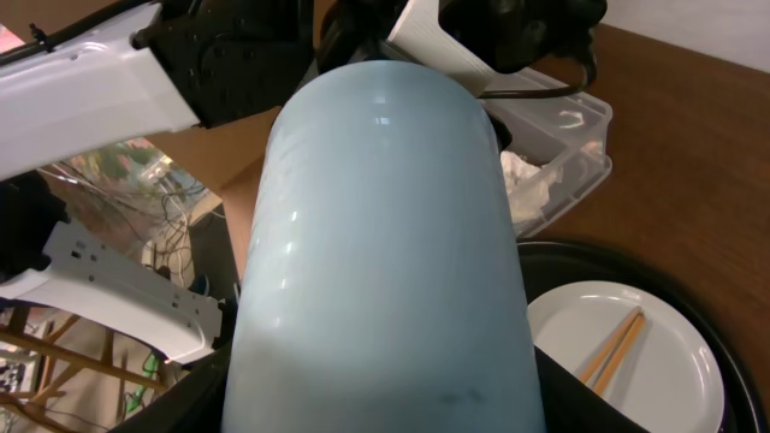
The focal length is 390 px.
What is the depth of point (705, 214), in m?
0.44
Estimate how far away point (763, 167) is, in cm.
43.9
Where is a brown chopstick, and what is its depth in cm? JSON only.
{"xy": [621, 330], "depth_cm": 40.3}
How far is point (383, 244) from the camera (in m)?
0.07
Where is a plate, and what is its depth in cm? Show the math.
Pixel: (664, 391)
Edges: (605, 391), (671, 307)
Apparent size = sqrt((671 - 605)**2 + (391 - 307)**2) = 107 px
True size ~ 10.6 cm
Distance = focal length * true size / apparent size = 390 * 10.6 / 107 = 38.6 cm
